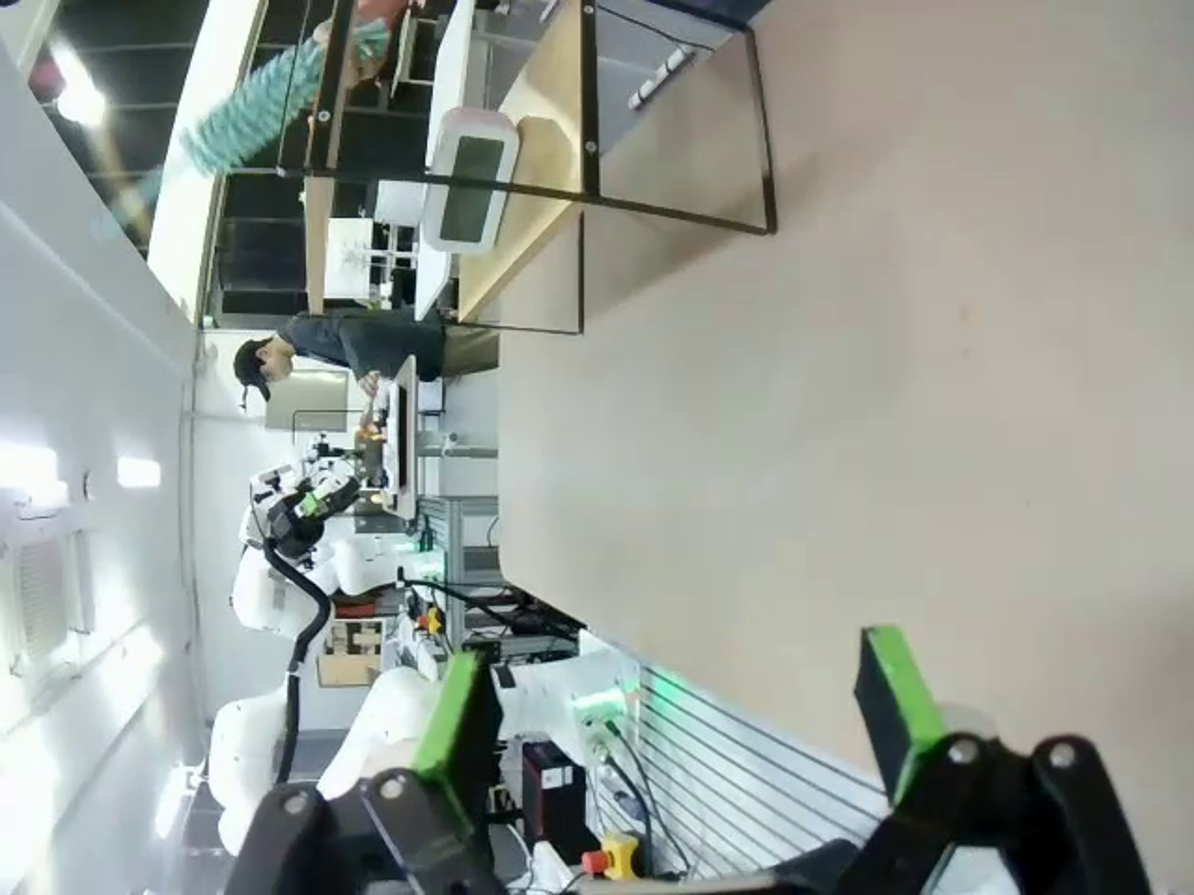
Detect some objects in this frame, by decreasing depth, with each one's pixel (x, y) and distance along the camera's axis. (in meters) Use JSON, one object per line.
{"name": "white digital clock", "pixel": [471, 144], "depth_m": 0.544}
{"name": "wooden board", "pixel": [543, 101], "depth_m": 0.499}

